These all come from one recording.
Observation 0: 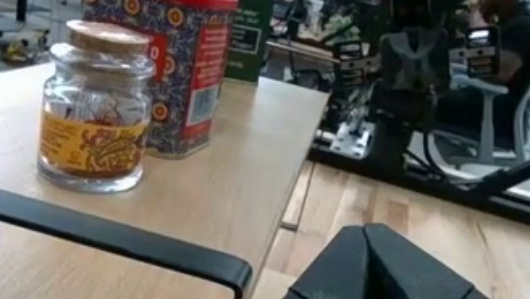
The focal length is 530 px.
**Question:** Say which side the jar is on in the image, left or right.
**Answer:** Left

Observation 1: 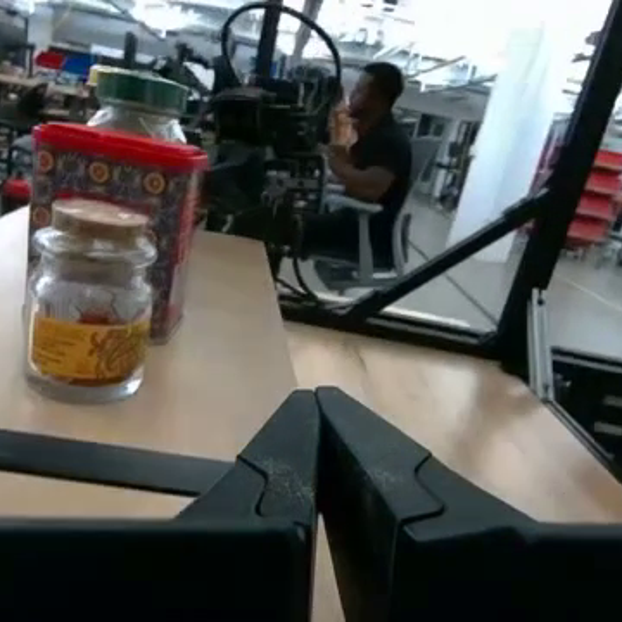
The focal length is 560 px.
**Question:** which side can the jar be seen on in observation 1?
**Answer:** Left

